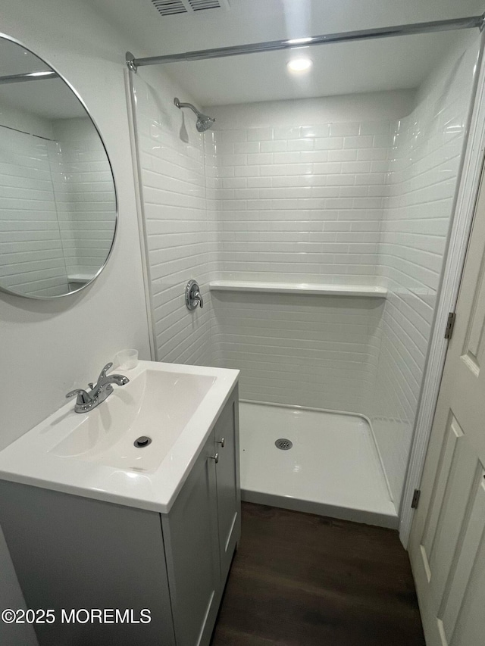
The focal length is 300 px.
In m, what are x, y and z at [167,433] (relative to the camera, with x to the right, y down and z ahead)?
(-0.28, 0.42, 1.12)

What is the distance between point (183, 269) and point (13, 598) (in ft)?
4.94

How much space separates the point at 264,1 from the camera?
106cm

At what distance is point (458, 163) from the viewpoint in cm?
105

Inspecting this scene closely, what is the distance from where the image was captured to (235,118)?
79.0 inches

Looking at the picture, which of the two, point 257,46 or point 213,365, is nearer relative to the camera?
point 257,46

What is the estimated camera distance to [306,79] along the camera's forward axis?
1.63 m

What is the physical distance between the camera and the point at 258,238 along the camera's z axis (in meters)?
2.20

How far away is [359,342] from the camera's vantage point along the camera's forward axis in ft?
7.07

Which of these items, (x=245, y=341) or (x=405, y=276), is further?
(x=245, y=341)

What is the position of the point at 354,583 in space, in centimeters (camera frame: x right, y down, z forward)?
(49, 114, 130)

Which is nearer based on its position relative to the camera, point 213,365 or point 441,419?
point 441,419

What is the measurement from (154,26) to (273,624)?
7.86 ft

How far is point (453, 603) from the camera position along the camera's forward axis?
0.92m

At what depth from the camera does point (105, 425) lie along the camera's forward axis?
1.03 metres

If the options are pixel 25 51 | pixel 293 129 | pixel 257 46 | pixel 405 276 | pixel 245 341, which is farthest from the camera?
pixel 245 341

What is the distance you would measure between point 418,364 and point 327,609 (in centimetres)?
108

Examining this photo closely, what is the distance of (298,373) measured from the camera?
236cm

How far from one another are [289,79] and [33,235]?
1.57 m

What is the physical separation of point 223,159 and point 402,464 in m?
2.15

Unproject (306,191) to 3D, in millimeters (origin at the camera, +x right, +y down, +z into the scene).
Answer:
(437, -894, 2035)

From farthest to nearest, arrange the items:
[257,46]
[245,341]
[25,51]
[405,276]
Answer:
[245,341] → [405,276] → [257,46] → [25,51]

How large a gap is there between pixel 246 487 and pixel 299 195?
6.19ft
